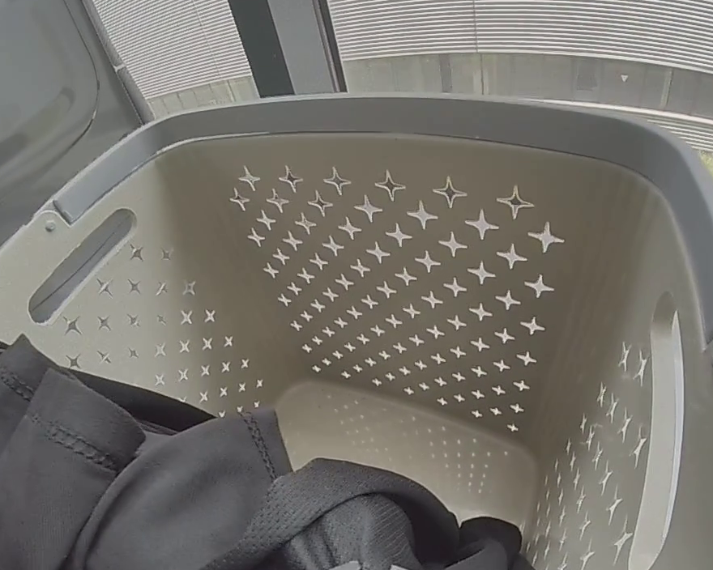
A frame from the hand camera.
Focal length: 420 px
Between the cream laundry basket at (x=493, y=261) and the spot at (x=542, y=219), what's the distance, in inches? 2.0
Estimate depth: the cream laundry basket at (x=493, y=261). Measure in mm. 274
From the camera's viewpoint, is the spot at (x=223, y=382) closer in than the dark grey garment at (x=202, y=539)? No
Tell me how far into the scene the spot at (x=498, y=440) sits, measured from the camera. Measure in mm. 402
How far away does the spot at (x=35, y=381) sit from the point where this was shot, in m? 0.144
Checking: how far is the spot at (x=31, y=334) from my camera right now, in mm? 252
